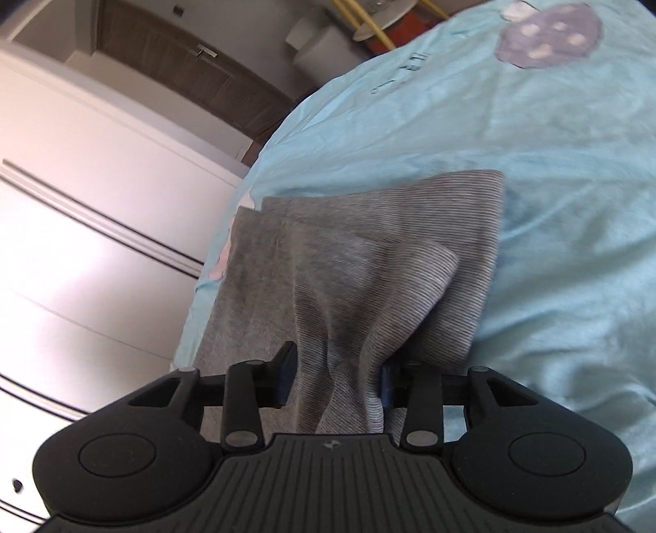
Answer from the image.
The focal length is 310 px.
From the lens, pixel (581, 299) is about 8.3 cm away.
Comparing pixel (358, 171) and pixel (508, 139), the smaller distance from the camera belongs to pixel (508, 139).
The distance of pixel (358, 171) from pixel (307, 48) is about 174.3 cm.
